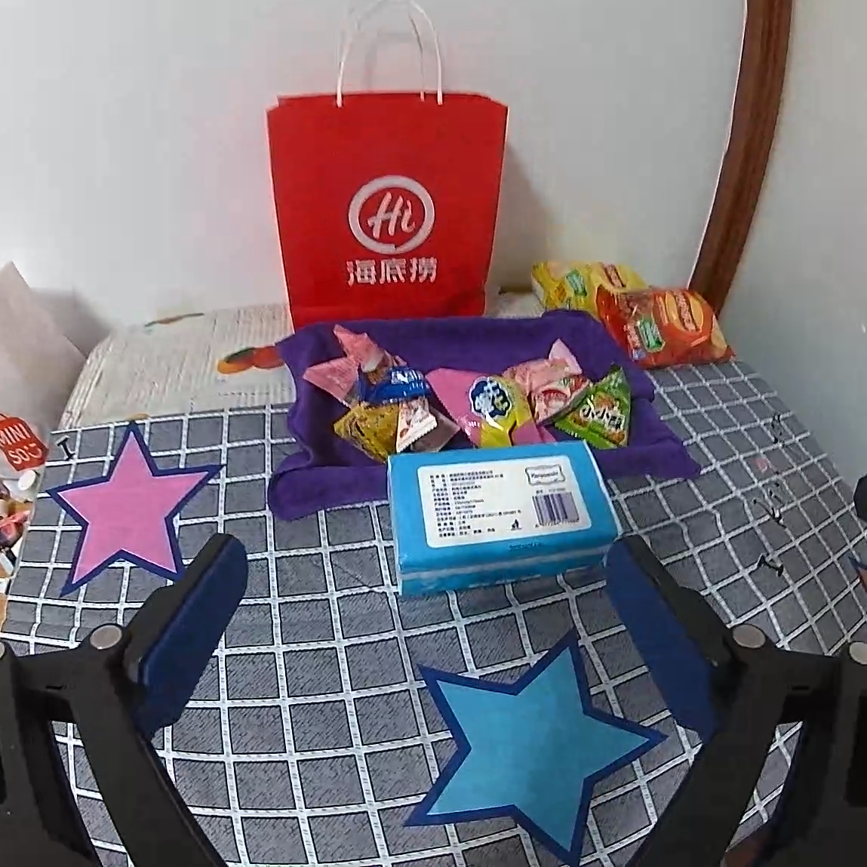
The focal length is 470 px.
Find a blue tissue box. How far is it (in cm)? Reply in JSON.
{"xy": [529, 511], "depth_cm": 30.5}
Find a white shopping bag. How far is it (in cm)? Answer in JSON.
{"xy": [29, 371], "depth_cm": 41.3}
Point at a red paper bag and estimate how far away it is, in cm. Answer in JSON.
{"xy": [386, 183], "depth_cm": 40.3}
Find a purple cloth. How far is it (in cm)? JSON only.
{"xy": [327, 473], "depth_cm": 34.7}
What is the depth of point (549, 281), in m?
0.586
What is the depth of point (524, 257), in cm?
64.0
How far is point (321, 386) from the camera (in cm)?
42.4
